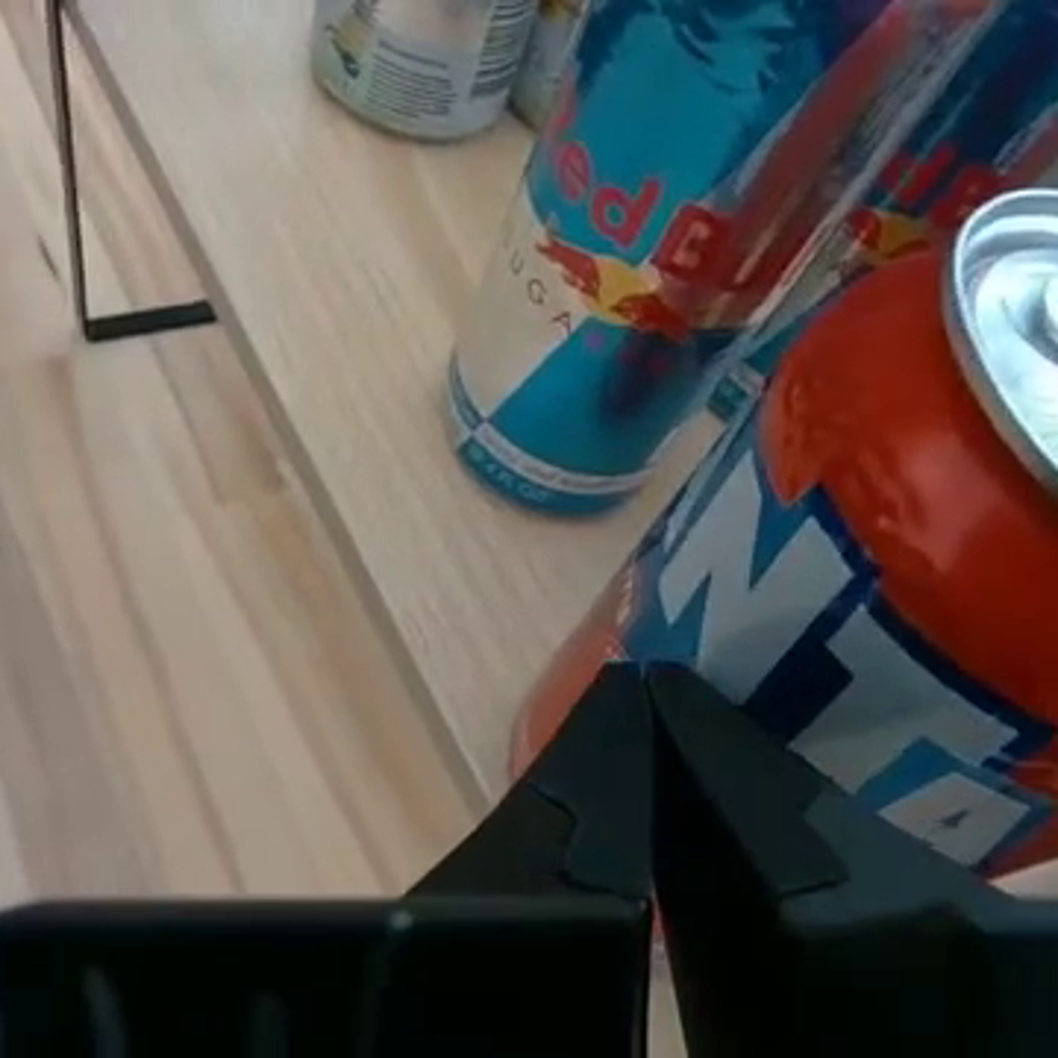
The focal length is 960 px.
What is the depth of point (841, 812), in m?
0.070
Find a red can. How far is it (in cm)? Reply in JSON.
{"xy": [1044, 553], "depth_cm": 8.0}
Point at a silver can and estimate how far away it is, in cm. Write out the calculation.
Pixel: (409, 57)
Endpoints: (312, 70), (515, 70)
Size in pixels = 515 - 312 = 203 px
True size ≈ 5.5 cm
Depth = focal length · true size / size in pixels = 960 · 5.5 / 203 = 26.0 cm
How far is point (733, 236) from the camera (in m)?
0.150
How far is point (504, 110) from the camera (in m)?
0.284
